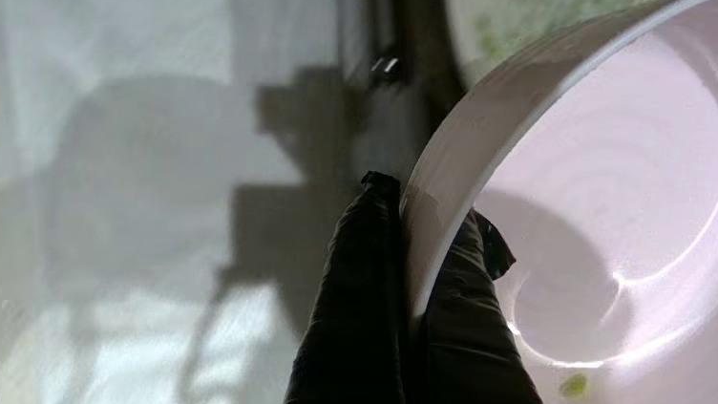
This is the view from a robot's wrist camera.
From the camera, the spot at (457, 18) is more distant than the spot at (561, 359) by 6.3 centimetres.
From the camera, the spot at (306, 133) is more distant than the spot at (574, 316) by 23.8 centimetres.
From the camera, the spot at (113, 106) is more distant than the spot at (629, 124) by 22.4 centimetres.
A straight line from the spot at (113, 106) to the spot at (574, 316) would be 30.8 centimetres long.
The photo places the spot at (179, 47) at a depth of 39.5 centimetres.
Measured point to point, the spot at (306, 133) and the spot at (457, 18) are 18.9 centimetres apart.
